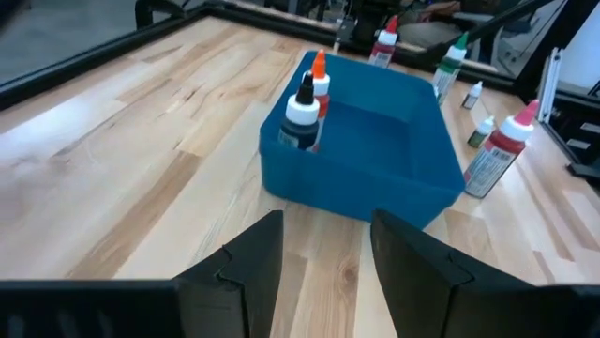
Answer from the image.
camera depth of the white cap at (301, 113) ... 250 mm.
TCP correction for the white cap at (301, 113) ... 11 mm left; 15 mm up.
